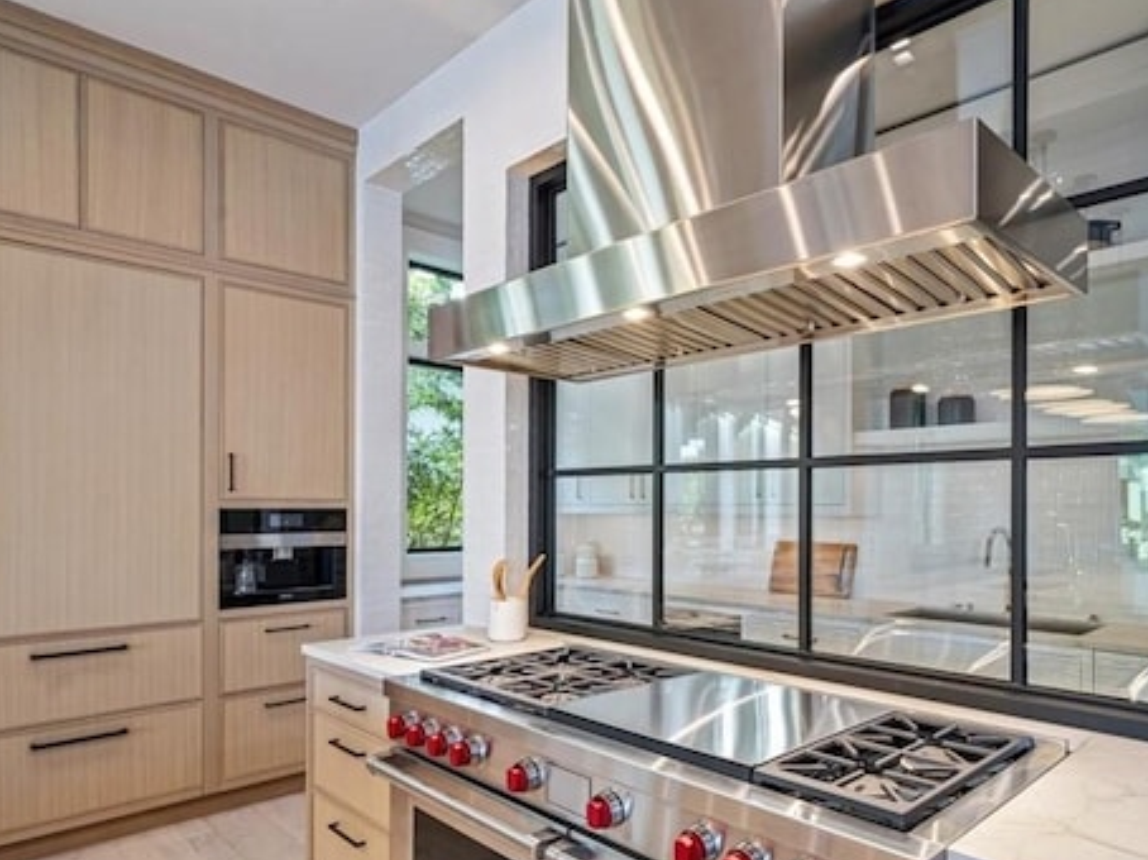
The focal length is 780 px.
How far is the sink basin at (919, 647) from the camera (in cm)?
191.8
